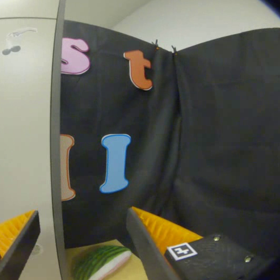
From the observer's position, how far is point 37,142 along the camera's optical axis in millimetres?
239

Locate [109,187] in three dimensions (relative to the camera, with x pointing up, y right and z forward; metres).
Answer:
(-0.271, -0.142, 0.793)

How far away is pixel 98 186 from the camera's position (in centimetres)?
75.9

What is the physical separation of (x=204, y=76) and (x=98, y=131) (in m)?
0.757

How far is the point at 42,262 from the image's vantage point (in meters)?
0.225

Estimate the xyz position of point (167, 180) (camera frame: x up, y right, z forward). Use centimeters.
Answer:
(-27.5, 18.2, 100.5)

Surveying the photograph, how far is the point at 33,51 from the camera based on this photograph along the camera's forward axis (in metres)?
0.233

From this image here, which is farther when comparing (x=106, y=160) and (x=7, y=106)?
(x=106, y=160)

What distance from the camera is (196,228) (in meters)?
0.865

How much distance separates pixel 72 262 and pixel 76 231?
7.59 inches

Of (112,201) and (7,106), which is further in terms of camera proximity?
(112,201)

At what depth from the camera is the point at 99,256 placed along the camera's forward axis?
50.1cm

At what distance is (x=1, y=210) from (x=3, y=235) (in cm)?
19.6

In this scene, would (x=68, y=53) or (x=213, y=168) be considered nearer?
(x=68, y=53)

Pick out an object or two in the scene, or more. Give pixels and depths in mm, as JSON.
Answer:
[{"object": "black cloth wall", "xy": [217, 132], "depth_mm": 882}]

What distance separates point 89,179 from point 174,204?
2.018ft

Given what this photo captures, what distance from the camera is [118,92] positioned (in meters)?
0.803

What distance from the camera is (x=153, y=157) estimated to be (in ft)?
3.057
